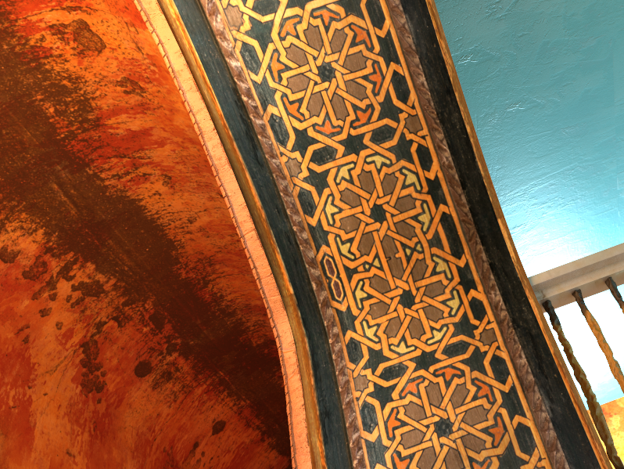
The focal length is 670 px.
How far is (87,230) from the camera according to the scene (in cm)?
517

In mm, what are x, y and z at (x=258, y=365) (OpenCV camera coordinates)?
(-476, 1253, 6636)

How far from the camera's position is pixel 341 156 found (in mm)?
3275

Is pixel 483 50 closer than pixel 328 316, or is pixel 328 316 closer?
pixel 328 316

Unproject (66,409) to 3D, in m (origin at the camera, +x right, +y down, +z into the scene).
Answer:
(-1.65, 1.23, 5.17)

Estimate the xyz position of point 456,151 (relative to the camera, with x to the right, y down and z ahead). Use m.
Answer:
(0.68, -0.41, 3.19)

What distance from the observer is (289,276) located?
3.34 m

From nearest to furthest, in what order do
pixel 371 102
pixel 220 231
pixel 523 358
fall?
pixel 523 358 < pixel 371 102 < pixel 220 231

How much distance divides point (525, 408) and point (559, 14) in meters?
2.25

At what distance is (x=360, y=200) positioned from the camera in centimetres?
328

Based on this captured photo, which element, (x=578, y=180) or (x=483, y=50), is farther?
(x=578, y=180)

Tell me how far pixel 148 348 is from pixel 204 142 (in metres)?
2.96

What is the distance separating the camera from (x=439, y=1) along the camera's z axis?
11.5 feet

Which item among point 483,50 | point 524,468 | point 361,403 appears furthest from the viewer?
point 483,50

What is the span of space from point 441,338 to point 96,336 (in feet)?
10.8

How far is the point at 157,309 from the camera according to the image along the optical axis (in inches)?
227

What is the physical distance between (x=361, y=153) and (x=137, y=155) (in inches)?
85.7

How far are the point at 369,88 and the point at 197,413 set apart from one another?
414 centimetres

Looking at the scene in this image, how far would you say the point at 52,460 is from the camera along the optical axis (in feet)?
15.9

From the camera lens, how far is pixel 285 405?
7.13m

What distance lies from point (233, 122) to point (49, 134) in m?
1.90

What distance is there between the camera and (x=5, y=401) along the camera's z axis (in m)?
4.67

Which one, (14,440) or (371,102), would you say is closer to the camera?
(371,102)
